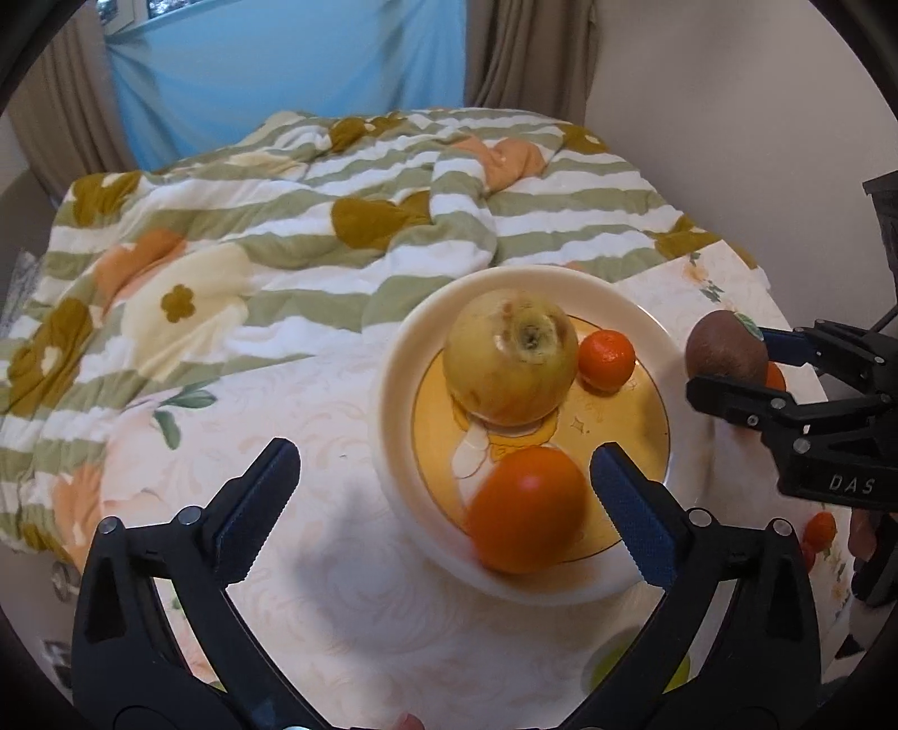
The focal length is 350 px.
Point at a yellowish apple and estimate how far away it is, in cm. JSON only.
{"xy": [511, 357], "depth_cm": 15.1}
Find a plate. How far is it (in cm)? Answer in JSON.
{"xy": [393, 360], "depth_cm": 18.2}
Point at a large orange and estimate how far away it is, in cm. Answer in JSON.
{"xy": [525, 509], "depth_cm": 12.1}
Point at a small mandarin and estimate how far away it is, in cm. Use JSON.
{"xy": [606, 360], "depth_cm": 18.6}
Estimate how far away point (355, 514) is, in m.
0.166
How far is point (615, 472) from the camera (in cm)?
9.0
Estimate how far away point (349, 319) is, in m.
0.458
